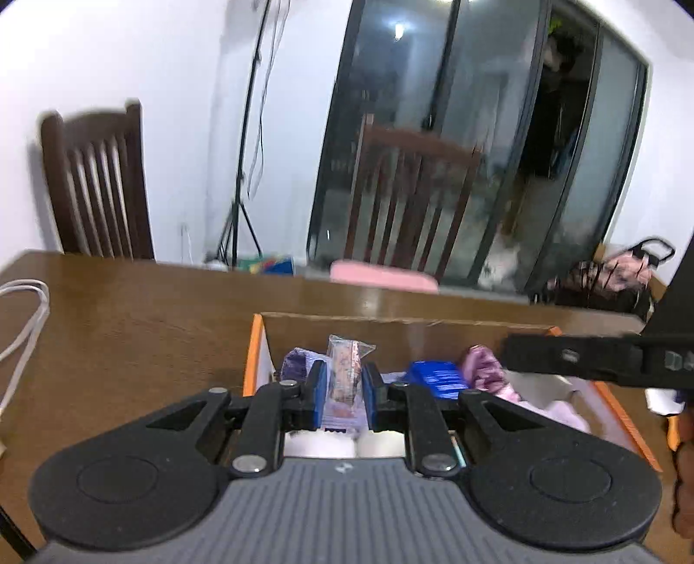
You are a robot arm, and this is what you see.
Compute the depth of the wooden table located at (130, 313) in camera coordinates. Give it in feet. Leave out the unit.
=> 1.0
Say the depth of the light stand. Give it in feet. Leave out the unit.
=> 4.6
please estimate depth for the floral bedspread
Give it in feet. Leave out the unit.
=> not visible
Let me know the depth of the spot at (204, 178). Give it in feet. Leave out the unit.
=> 5.0
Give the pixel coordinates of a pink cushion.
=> (382, 273)
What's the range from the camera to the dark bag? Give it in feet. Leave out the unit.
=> 5.0
